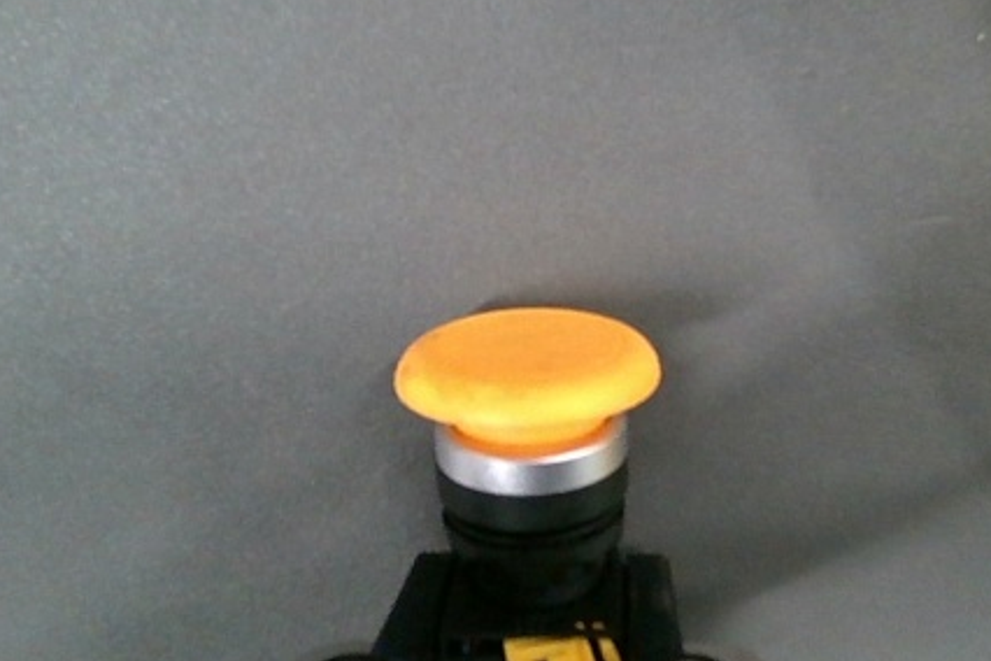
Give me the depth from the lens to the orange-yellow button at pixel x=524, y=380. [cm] ~12.5 cm
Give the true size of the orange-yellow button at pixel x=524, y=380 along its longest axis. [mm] ~38 mm
